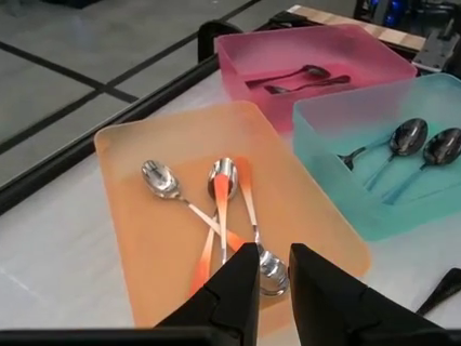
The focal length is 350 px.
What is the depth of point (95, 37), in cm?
249.5
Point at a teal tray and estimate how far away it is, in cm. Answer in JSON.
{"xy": [344, 119], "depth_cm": 46.4}
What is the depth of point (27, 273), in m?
0.325
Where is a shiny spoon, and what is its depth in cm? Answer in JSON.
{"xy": [407, 140], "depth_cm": 45.4}
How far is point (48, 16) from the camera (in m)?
2.698
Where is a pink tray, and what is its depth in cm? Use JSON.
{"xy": [271, 53], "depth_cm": 58.5}
